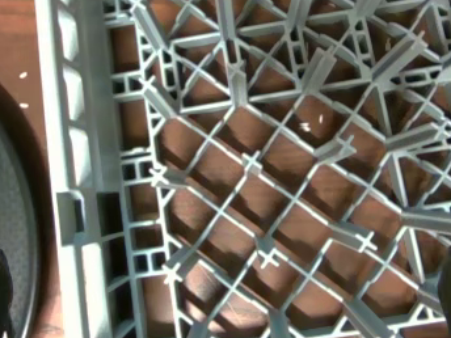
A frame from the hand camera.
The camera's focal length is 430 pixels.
(1) Is the pegged grey plastic rack at (375, 83) left or right of the gripper, and by how much?
Options: right by 4.4 inches | left by 4.4 inches
Solution: right by 4.4 inches
(2) Estimate the distance from the camera to the pegged grey plastic rack at (375, 83).
Options: 18.6 inches | 8.4 inches | 12.5 inches
Solution: 12.5 inches
